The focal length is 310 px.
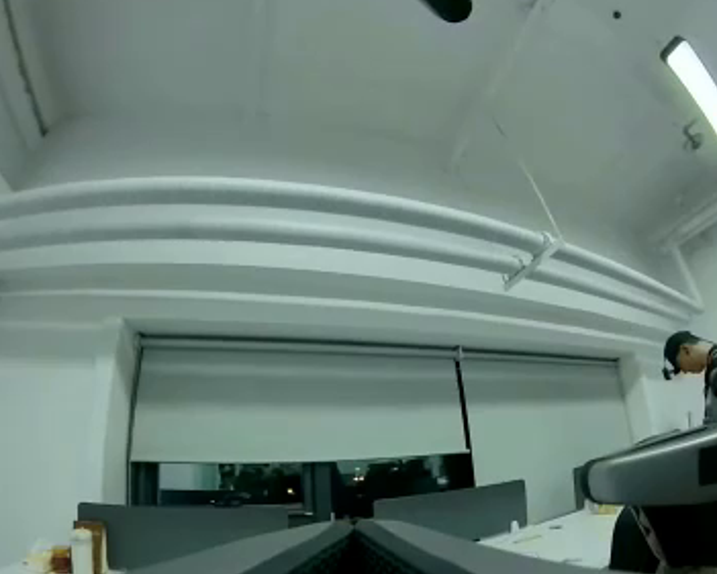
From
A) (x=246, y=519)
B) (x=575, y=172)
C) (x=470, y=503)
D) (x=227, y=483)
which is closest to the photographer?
(x=246, y=519)

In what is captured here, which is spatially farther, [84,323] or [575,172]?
[575,172]

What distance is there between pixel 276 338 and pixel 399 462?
901 millimetres

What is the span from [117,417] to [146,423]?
14.8 centimetres

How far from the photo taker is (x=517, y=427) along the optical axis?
1.618 m

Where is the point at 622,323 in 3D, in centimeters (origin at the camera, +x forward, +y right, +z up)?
(203.9, 208.2, -16.6)

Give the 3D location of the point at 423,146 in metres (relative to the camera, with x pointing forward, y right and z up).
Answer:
(2.269, 0.468, 1.043)

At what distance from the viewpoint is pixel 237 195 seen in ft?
3.396

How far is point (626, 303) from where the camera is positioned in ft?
5.814

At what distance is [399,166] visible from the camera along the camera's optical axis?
2.235 meters

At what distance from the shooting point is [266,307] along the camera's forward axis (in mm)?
1396

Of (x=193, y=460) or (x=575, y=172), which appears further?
(x=575, y=172)

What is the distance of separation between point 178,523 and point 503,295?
1.886m

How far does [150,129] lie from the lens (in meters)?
1.812

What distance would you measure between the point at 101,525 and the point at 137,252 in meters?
1.148

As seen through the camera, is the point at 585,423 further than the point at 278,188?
Yes

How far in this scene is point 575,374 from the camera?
77.66 inches

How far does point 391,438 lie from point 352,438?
0.205m

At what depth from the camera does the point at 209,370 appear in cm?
136.3

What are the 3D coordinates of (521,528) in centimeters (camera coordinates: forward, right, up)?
(105.4, 79.9, -107.9)

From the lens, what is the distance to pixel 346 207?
3.716 ft

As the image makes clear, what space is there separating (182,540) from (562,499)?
6.948 feet

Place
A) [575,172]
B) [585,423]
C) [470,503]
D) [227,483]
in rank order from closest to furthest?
[470,503]
[227,483]
[585,423]
[575,172]
